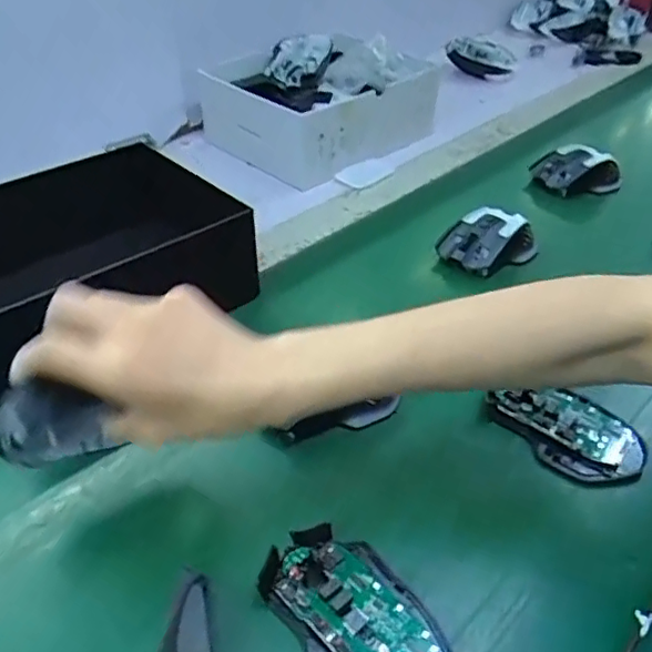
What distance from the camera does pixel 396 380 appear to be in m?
0.34

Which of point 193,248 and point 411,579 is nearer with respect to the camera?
point 411,579

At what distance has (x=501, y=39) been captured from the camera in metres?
1.11

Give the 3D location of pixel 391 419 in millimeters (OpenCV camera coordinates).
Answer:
(47, 67, 447)

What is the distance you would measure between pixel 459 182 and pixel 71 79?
0.86m

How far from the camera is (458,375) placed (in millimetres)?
340

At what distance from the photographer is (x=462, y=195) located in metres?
0.70

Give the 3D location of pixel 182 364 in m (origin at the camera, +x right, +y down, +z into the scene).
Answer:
(-0.071, 0.019, 0.313)

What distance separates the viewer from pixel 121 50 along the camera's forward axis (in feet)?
3.76

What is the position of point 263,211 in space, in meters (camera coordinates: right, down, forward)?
(-0.075, -0.137, 0.761)

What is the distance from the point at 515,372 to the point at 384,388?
0.239 ft

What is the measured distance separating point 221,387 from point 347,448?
6.30 inches

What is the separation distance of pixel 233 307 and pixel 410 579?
0.27 m

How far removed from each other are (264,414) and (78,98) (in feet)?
3.69

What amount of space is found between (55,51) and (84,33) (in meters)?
0.08

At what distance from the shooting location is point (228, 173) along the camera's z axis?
788 millimetres

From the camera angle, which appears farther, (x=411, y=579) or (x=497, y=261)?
(x=497, y=261)

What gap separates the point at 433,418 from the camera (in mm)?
451

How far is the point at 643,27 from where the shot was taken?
3.666 ft

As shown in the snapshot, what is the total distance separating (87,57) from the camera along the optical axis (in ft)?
3.87

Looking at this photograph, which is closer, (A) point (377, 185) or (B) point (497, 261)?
(B) point (497, 261)

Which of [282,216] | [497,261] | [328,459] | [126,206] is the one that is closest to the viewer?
[328,459]

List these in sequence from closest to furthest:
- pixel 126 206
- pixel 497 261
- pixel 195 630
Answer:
pixel 195 630 < pixel 126 206 < pixel 497 261
